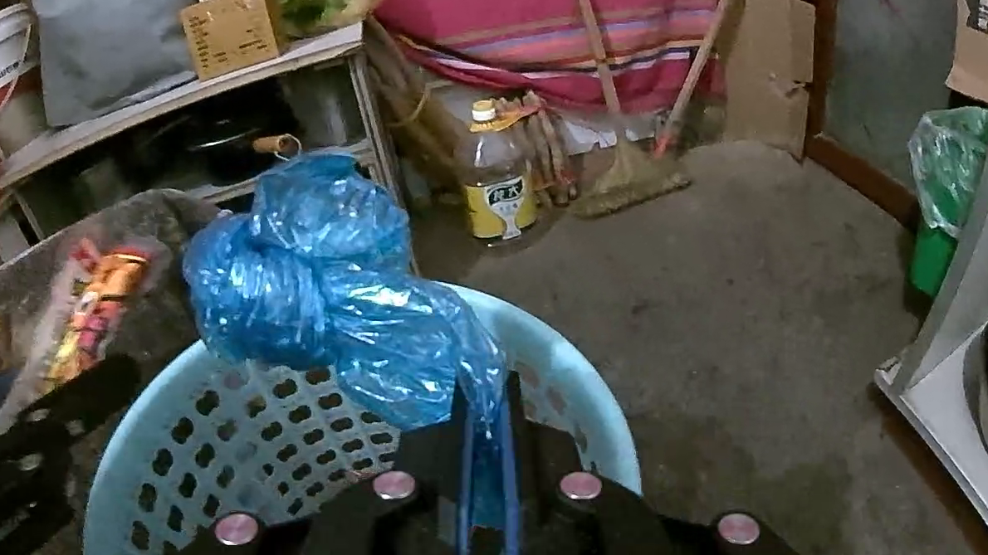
(1) What size is the oil bottle at (492, 166) along its longest edge? No need to be exact.
Solution: 315 mm
(2) check: width of the oil bottle at (492, 166) < 300 mm? True or false?
Solution: true
(3) Please tell me whether the knotted blue plastic bag at (299, 282) or the light blue basket is farther from the camera.
Solution: the light blue basket
